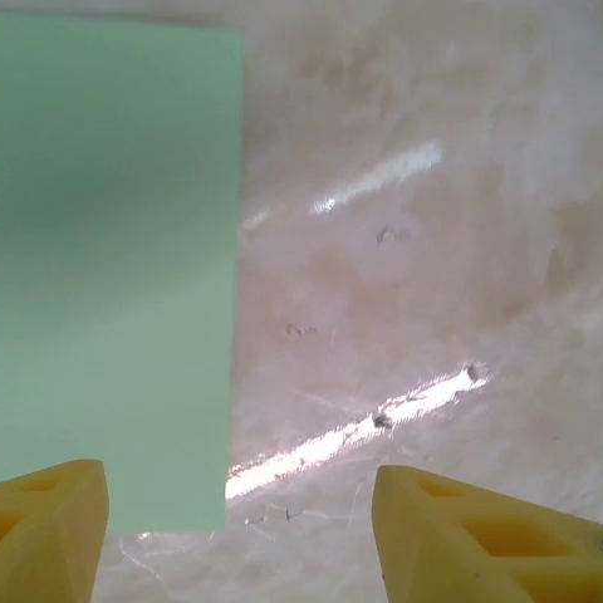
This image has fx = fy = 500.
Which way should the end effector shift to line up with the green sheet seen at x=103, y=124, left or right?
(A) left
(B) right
(A) left
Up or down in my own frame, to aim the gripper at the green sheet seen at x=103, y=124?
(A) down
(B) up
(B) up
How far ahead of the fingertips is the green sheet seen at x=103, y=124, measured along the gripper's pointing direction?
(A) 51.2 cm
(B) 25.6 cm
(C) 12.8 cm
(C) 12.8 cm
